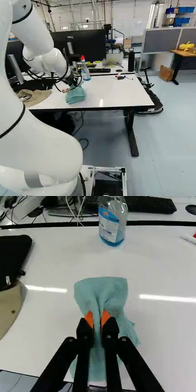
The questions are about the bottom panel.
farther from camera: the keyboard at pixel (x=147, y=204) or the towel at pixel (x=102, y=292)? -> The keyboard.
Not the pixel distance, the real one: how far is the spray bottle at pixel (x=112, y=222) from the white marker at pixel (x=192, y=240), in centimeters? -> 33.3 centimeters.
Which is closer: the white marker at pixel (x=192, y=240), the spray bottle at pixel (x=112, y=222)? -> The spray bottle.
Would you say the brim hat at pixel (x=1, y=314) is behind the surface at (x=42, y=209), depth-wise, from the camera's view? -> No.
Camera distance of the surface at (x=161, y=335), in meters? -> 0.268 meters.
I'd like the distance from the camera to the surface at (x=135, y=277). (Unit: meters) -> 0.346 meters.
